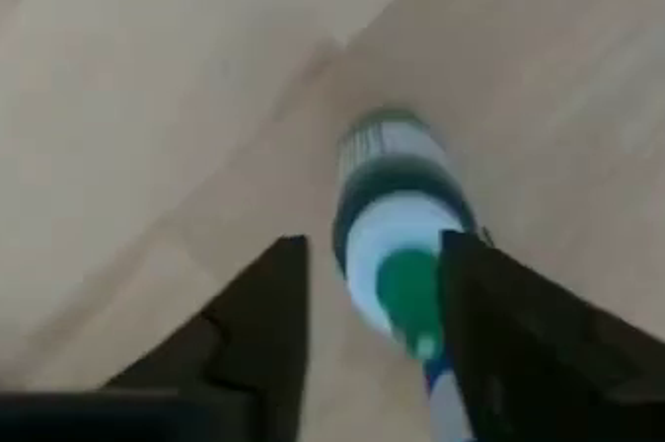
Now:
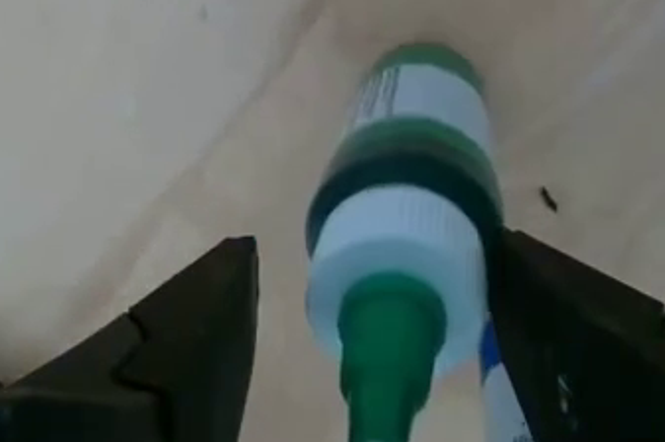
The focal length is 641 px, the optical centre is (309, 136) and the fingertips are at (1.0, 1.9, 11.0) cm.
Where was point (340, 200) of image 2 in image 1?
[358, 213]
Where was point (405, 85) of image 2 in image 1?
[390, 136]
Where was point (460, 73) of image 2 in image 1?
[428, 133]
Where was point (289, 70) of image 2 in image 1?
[285, 119]
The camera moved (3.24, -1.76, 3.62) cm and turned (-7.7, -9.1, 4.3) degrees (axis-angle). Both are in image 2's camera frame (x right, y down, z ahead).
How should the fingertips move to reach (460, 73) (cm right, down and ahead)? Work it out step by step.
Match in image 1: (428, 133)
Lens distortion: small
Without the rotation = (428, 133) rotated by (7.7, 9.1, -4.3) degrees = (536, 31)
Shift in x = 536 - 460 = 76 px
Pixels from centre = 536 - 309 = 227 px
Depth = (focal length × move right - pixels from centre × move ahead) / shift = (641 × 3.24 - 227 × 3.62) / 76 = (2076.84 - 821.74) / 76 = 1255.1 / 76 = 16.5 cm
Right of the camera = (x - centre x) × depth / focal length = (460 - 309) × 16.5 / 641 = 3.9 cm
Down from the camera = (y - centre y) × depth / focal length = (73 - 136) × 16.5 / 641 = -1.6 cm
From the fingertips = (right, down, depth) - fingertips = (3.9, -1.6, 16.5) - (1.0, 1.9, 11.0) = (2.9, -3.5, 5.5) cm
Would the fingertips close on that exact spot? no
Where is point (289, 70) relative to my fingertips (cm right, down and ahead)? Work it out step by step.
Match in image 1: (285, 119)
Lens distortion: small
Without the rotation = (285, 119) rotated by (7.7, 9.1, -4.3) degrees = (383, 29)
Shift in x = 383 - 289 = 94 px
Pixels from centre = 383 - 309 = 74 px
Depth = (focal length × move right - pixels from centre × move ahead) / shift = (641 × 3.24 - 74 × 3.62) / 94 = (2076.84 - 267.88) / 94 = 1808.96 / 94 = 19.2 cm
Right of the camera = (x - centre x) × depth / focal length = (289 - 309) × 19.2 / 641 = -0.6 cm
Down from the camera = (y - centre y) × depth / focal length = (70 - 136) × 19.2 / 641 = -2.0 cm
From the fingertips = (right, down, depth) - fingertips = (-0.6, -2.0, 19.2) - (1.0, 1.9, 11.0) = (-1.6, -3.9, 8.2) cm
Would the fingertips close on that exact spot? no
